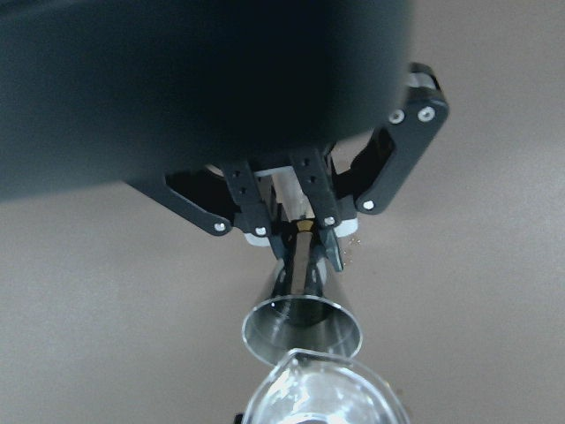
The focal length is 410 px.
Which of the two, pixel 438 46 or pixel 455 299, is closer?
pixel 438 46

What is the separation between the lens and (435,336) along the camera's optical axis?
34.9 cm

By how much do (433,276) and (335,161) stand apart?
12.6 cm

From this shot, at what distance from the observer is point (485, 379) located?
0.35m

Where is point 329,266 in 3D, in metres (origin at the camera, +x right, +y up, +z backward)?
(0.022, -0.026, -0.194)

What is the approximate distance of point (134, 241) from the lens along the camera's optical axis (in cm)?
35.6

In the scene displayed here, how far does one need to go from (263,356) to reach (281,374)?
0.03 m

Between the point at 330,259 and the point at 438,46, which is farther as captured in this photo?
the point at 438,46

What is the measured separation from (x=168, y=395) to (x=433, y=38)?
38.1 cm

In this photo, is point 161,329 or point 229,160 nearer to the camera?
point 229,160

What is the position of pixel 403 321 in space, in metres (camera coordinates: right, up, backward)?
(0.103, -0.095, -0.349)

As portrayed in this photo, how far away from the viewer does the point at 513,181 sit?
322 mm

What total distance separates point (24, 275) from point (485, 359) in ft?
1.36

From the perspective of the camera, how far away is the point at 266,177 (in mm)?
189

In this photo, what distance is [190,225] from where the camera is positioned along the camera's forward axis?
0.35 m

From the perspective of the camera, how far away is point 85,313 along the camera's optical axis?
372 mm

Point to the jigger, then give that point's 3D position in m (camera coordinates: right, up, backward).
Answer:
(304, 318), at (0.010, -0.050, -0.190)

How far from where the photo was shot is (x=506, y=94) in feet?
1.02
